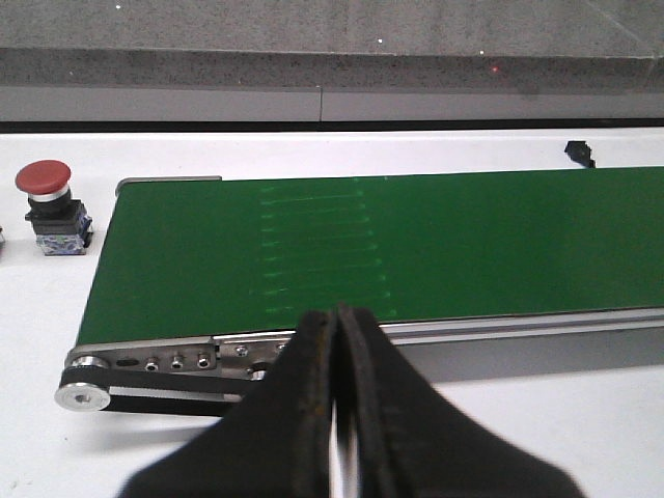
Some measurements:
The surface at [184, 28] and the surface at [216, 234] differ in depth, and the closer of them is the surface at [216, 234].
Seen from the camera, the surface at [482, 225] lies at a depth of 38.5 cm.
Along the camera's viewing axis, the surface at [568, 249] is 37.1 cm out.
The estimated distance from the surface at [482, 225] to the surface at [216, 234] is 19.8 cm.
